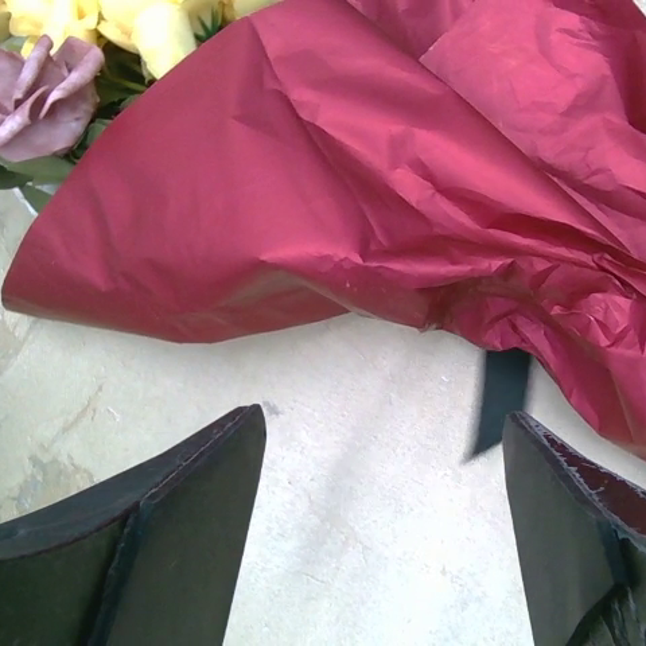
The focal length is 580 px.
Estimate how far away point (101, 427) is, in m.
0.319
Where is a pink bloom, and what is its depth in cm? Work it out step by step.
Position in the image: (32, 97)
Edges: (34, 47), (34, 158)
Span in the image = 158 - 47 = 111 px
Actual span: about 3.9 cm
Distance = focal length * actual span / span in the image = 580 * 3.9 / 111 = 20.4 cm
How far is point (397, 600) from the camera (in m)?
0.281
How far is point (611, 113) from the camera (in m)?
0.240
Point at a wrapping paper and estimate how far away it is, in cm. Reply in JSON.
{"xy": [434, 164], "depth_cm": 21.3}
